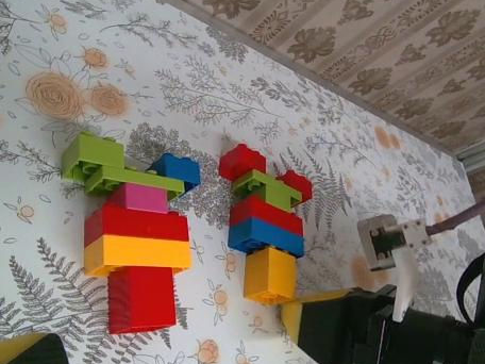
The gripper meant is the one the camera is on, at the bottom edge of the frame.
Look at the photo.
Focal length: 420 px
fingertips to the red plastic brick at pixel <140, 290>, forward component along the gripper's axis only? Measure in cm. Leave out the unit. 14.0
Looking at the image, how far left or right of the fingertips is the lime-green plastic brick at pixel <90, 151>? Measure in cm. Leave out the unit. Use signs: + is left. 11.3
How much more must the gripper move forward for its fingers to be level with the lime-green plastic brick at pixel <90, 151>? Measure in cm. Leave out the unit. 18.9
Need to know: does aligning with the red plastic brick at pixel <140, 290> require a leftward move of the jaws? Return a boolean. True
